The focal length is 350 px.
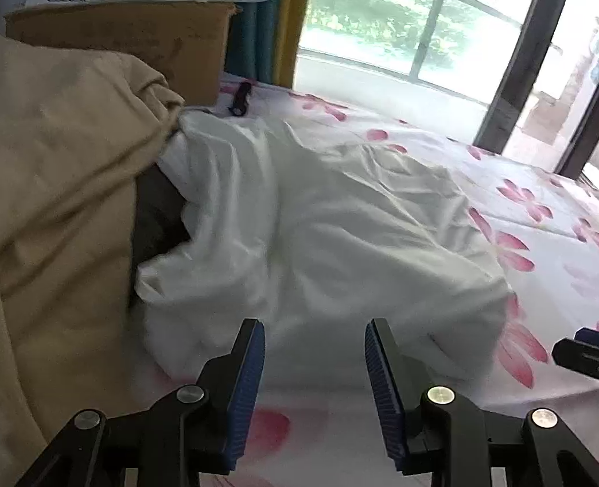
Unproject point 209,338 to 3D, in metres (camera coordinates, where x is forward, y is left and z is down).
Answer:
(0.163, 0.044, 0.046)

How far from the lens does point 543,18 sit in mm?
463

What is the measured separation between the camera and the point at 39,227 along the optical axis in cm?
12.4

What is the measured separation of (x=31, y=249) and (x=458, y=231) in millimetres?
266

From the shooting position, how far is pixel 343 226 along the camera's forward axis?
0.20 m

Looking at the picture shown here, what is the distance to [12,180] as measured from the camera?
0.362ft

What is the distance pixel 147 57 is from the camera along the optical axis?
1.070 ft

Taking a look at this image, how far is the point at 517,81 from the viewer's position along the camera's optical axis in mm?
561

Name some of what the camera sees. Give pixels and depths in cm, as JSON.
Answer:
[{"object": "white garment", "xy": [320, 234], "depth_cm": 20.0}]

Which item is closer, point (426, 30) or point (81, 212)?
point (81, 212)

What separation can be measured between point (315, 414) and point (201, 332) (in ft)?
0.24

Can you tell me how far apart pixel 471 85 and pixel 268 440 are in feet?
2.38

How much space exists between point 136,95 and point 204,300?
0.16 meters

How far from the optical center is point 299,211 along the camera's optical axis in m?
0.21

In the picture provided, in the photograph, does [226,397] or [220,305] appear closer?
[226,397]

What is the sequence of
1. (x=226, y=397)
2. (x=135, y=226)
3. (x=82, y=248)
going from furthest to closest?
(x=135, y=226)
(x=82, y=248)
(x=226, y=397)

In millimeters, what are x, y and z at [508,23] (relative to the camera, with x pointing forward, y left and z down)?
(510, -411, -437)

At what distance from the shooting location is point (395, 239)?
0.680 feet
